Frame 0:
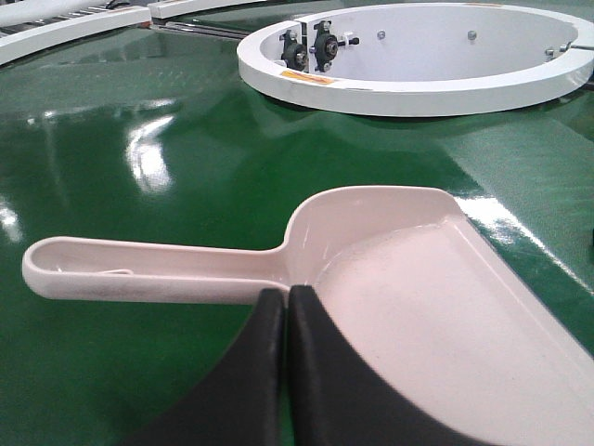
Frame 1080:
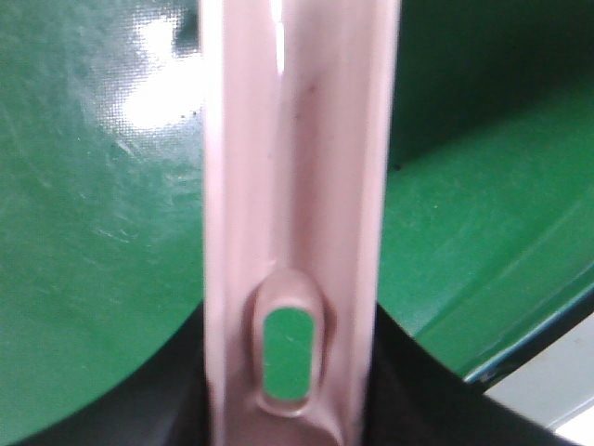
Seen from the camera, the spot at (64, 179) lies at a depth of 18.1 cm.
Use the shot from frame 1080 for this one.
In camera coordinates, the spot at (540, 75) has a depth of 15.0 cm.
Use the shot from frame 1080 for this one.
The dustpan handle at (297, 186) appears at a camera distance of 11.5 cm.
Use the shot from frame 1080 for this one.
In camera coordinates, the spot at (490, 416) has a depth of 6.3 cm.
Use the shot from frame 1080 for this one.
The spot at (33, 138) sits 17.2 cm from the camera.
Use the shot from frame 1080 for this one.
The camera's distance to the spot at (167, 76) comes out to 15.7 cm.
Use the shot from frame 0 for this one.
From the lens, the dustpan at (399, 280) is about 31.7 cm away.
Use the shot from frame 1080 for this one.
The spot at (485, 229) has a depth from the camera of 18.2 cm.
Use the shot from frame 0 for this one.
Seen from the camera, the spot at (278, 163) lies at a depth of 49.6 cm.
